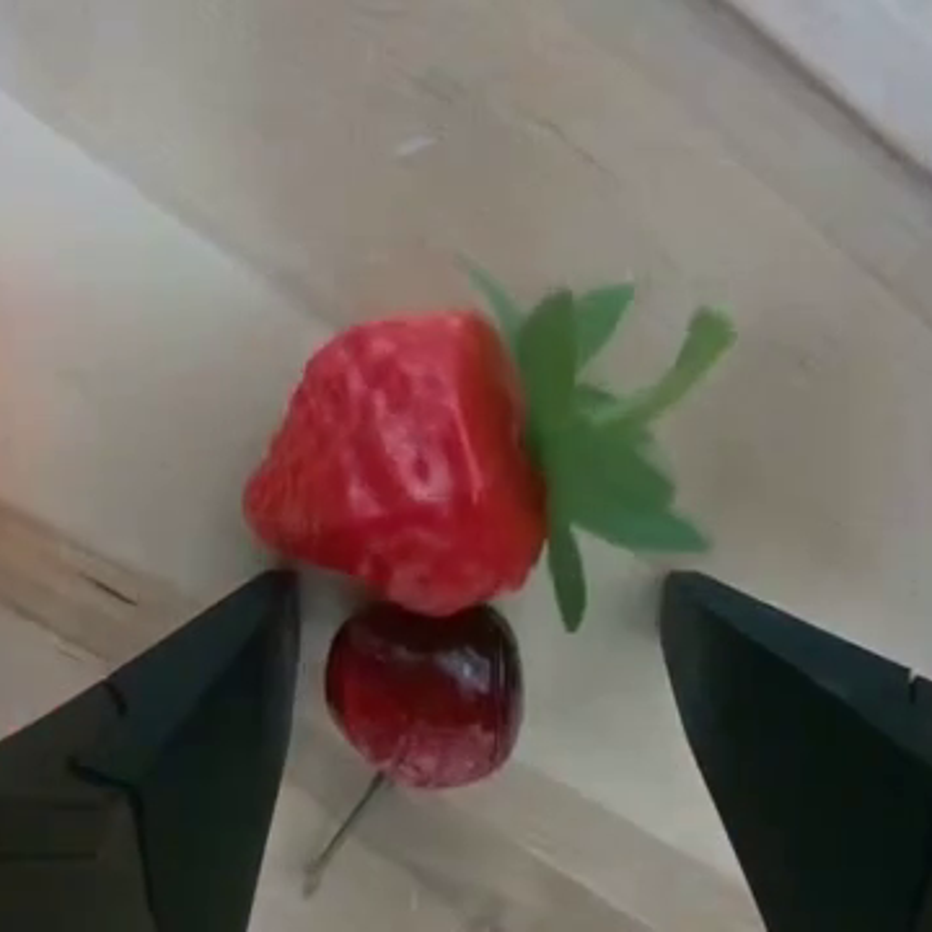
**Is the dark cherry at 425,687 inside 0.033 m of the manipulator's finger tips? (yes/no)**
Yes

